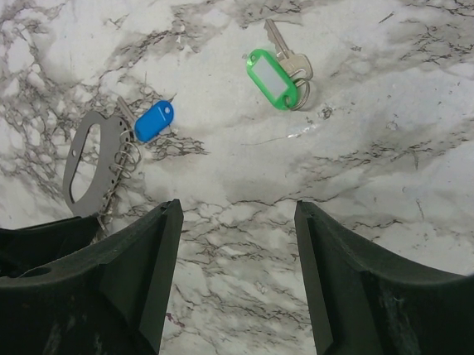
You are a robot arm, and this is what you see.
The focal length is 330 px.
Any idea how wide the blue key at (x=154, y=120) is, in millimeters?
around 23 mm
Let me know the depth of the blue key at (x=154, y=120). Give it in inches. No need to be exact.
around 11 in
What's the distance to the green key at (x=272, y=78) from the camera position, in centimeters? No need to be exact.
around 23 cm
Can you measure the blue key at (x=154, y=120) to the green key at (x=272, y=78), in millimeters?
around 118 mm
